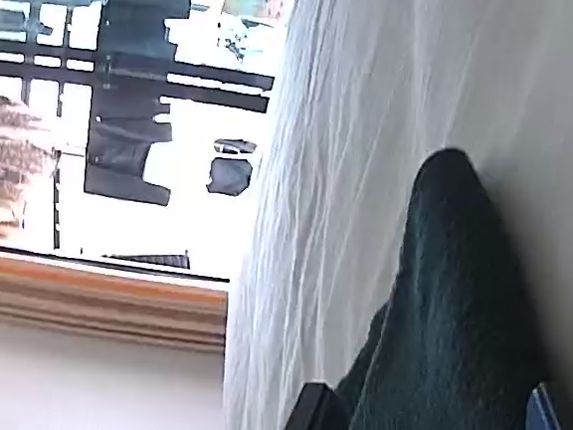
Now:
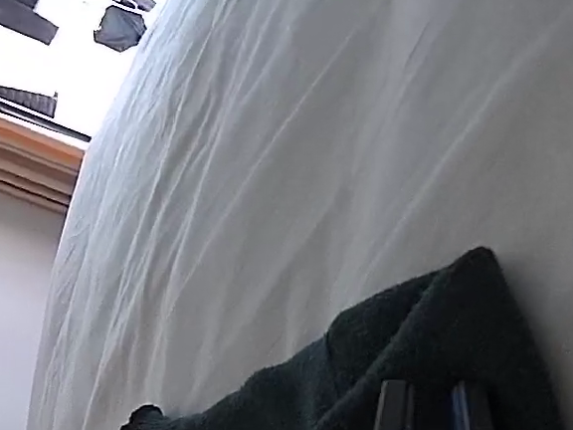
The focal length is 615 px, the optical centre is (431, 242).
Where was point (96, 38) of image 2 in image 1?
[210, 189]
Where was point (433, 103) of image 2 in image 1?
[441, 108]
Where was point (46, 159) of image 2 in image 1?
[192, 307]
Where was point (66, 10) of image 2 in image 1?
[173, 171]
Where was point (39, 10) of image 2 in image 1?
[147, 177]
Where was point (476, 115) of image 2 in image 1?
[461, 103]
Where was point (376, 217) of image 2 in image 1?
hidden
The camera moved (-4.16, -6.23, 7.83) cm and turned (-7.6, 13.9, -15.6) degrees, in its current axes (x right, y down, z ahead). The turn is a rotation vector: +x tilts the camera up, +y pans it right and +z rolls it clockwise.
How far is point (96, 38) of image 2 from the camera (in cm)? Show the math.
In image 1: (210, 189)
Lens distortion: too large to triangulate
Depth by eye: about 332.6 cm
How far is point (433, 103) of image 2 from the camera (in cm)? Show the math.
In image 1: (441, 108)
Lens distortion: small
Without the rotation = (441, 108) rotated by (7.6, -13.9, 15.6) degrees = (338, 4)
Parallax in y = 4 - 103 = -99 px
Pixels from centre = 4 - 242 = -238 px
Depth = (focal length * move down - pixels from centre * move ahead) / parallax = (615 * (-6.23) - (-238) * 7.83) / (-99) = (-3831.45 - (-1863.54)) / (-99) = -1967.91 / (-99) = 19.9 cm
